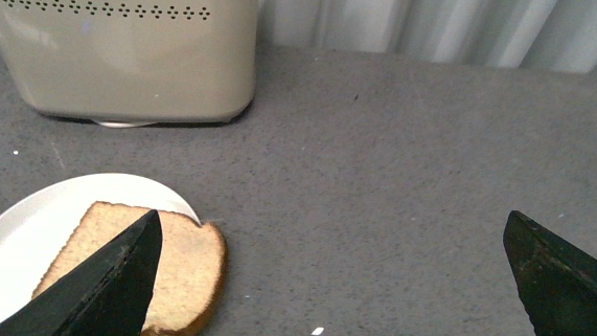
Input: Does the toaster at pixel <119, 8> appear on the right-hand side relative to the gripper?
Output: no
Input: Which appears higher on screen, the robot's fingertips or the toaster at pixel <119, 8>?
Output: The toaster at pixel <119, 8> is higher in the image.
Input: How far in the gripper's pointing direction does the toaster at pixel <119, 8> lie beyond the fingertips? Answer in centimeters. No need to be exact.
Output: Close to 28 centimeters.
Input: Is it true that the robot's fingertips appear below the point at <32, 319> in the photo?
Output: No.
